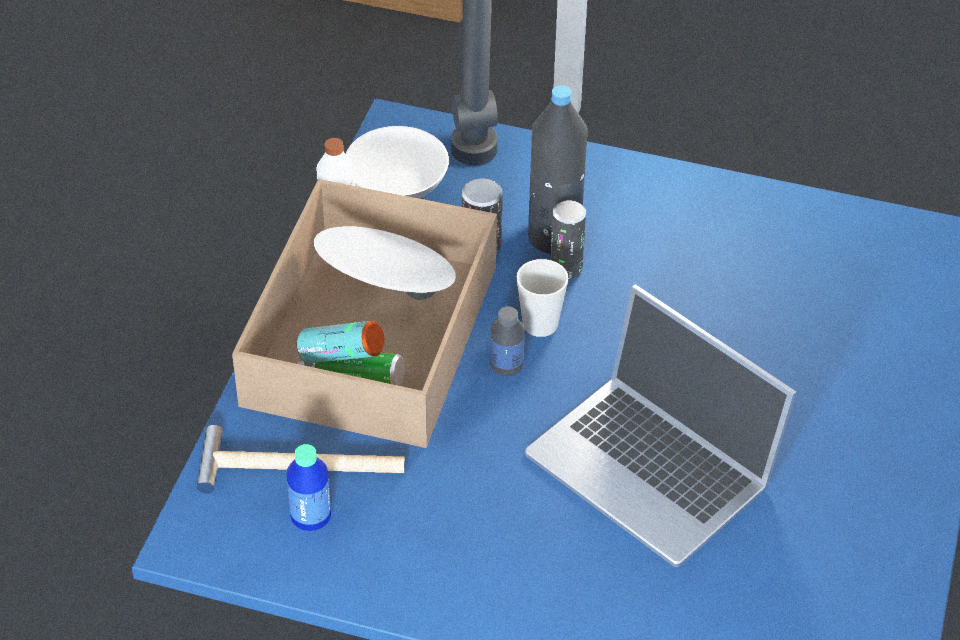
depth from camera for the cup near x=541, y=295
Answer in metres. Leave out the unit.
3.05
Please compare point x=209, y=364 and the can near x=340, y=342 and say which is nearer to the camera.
can near x=340, y=342
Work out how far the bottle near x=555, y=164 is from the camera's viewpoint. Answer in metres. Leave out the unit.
3.12
